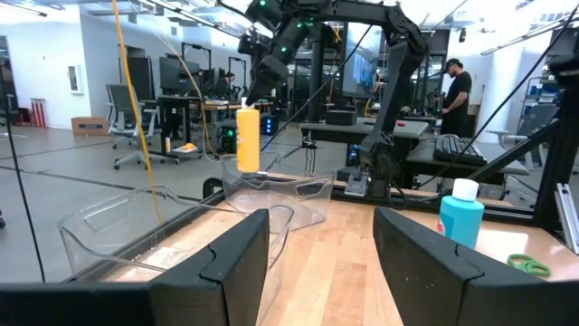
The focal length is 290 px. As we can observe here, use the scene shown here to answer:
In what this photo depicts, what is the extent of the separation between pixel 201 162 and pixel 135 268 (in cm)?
391.4

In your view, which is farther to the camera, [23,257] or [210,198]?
[23,257]

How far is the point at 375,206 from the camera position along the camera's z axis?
0.717 m

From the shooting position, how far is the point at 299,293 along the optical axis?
1.292ft

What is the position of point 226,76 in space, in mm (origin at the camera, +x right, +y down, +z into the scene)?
(-1067, -1459, 4768)

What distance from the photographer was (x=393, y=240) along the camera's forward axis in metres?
0.088

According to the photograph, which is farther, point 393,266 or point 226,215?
point 226,215

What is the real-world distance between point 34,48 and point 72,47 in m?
0.777

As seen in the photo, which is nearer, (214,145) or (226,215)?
(226,215)

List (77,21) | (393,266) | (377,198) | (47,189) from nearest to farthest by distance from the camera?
(393,266), (377,198), (47,189), (77,21)

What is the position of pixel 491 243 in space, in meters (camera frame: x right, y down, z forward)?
(0.386, 0.149, 0.561)

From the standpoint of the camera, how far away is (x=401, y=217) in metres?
0.094

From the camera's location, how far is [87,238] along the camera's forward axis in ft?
1.297

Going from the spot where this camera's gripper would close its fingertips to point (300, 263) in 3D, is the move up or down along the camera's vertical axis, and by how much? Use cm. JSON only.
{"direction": "down", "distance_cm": 13.6}

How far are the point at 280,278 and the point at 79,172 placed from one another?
4046 millimetres

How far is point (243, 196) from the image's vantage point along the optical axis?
25.36 inches

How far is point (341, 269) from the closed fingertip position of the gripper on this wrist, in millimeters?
377

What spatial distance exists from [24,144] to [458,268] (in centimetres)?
636.2

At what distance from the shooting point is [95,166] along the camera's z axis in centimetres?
386.7

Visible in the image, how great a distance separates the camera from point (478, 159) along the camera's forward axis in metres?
0.878

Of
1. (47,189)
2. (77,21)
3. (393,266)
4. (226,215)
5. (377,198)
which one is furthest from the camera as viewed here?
(77,21)

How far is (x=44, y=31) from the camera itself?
5.265m

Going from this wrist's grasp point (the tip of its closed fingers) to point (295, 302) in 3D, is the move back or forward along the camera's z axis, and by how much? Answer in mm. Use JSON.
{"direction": "forward", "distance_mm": 266}

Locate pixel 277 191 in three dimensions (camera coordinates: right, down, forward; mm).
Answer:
(-27, 46, 533)

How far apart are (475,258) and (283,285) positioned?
378mm

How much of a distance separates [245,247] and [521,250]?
2.143 ft

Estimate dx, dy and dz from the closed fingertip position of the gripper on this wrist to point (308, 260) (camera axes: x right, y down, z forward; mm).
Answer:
(16, 133, 365)
